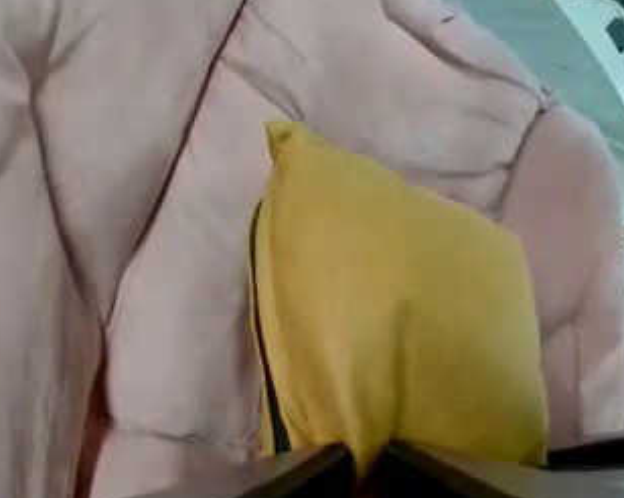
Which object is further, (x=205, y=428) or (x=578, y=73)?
(x=578, y=73)

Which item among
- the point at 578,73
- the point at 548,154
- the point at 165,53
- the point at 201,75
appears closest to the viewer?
the point at 165,53

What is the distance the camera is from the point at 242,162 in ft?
0.818

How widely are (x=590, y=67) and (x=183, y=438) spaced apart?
0.796 meters

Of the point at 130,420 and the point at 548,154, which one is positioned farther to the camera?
the point at 548,154

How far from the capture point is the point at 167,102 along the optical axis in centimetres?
19.7

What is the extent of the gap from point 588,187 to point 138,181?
0.458 m

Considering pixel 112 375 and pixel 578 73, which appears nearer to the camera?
pixel 112 375

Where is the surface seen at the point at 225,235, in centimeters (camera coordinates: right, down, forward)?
(-6.7, -1.1, 24.0)

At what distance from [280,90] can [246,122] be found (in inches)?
1.62

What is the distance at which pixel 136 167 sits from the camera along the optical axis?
0.634 ft

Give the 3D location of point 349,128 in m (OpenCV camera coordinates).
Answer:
(0.033, -0.113, 0.278)

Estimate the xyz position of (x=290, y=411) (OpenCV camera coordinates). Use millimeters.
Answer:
(-9, 58, 101)

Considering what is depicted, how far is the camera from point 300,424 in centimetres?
9.8

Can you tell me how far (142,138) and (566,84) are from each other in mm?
838

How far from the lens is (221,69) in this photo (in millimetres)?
242

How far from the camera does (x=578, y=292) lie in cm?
25.5

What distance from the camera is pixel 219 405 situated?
8.18 inches

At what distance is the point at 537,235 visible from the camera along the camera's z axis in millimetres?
296

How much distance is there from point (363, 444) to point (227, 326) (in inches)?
6.05

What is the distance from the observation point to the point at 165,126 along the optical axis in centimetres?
20.4

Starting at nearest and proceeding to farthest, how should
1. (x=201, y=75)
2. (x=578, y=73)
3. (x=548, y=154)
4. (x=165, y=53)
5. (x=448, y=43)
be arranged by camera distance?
(x=165, y=53), (x=201, y=75), (x=448, y=43), (x=548, y=154), (x=578, y=73)

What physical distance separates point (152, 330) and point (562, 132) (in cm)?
50.4
